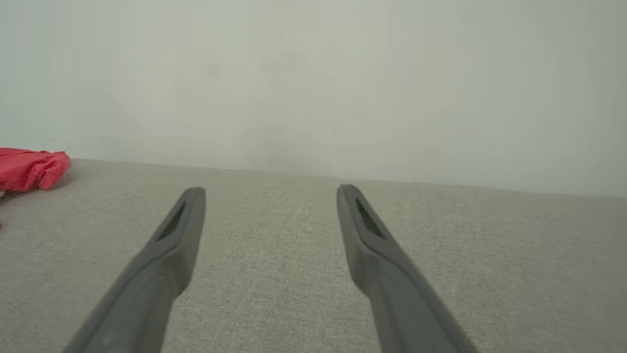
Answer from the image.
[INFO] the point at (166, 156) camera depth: 0.648m.
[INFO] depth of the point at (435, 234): 0.277m.
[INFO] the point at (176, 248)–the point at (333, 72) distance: 0.470m.
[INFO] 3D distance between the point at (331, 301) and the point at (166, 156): 0.548m.
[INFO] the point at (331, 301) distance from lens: 0.213m.
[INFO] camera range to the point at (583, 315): 0.202m.
